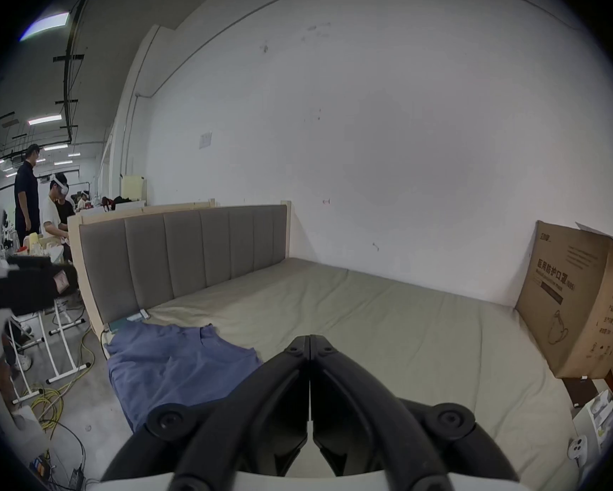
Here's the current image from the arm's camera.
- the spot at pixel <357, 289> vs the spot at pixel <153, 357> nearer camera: spot at pixel <153, 357>
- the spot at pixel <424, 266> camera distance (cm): 95.7
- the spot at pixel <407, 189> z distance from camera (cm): 94.3
